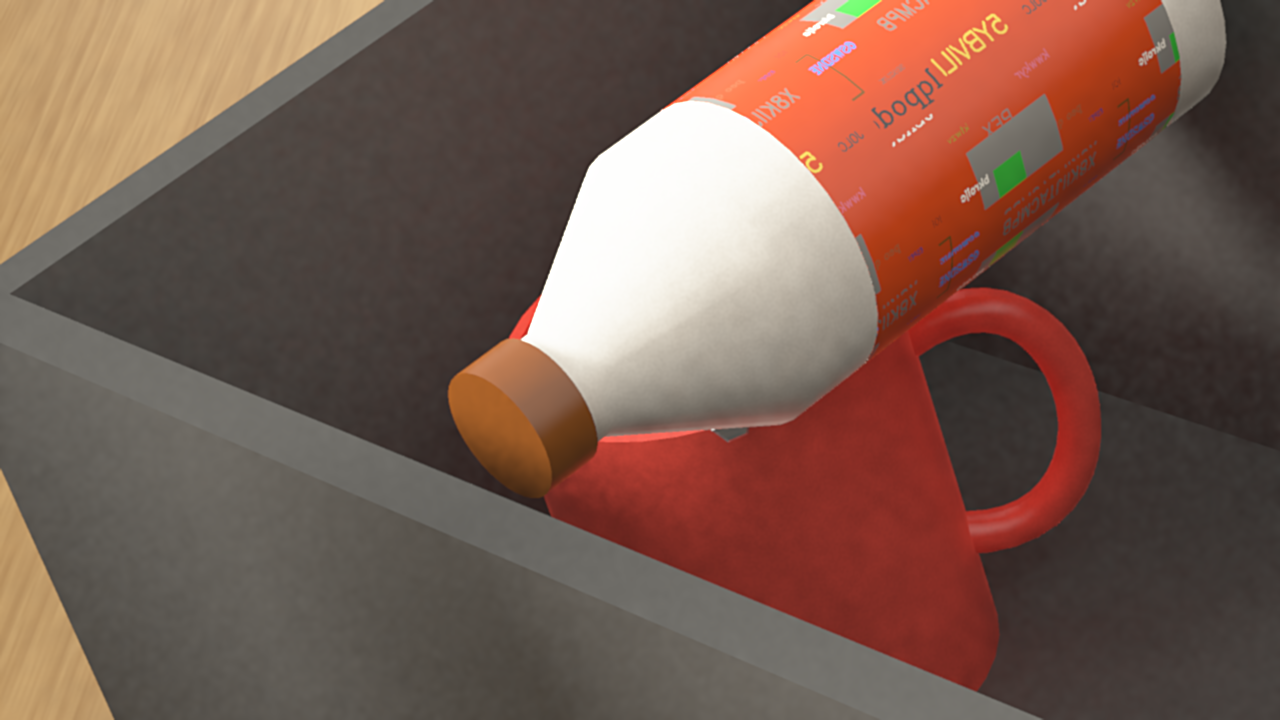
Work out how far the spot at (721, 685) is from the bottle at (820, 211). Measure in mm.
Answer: 150 millimetres.
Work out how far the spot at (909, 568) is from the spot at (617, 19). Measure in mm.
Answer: 154 millimetres.
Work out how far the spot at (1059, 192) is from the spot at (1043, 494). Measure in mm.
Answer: 102 millimetres.
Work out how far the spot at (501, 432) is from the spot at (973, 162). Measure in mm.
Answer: 114 millimetres.
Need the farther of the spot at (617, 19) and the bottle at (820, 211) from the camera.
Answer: The spot at (617, 19).
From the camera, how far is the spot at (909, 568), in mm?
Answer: 954 millimetres.
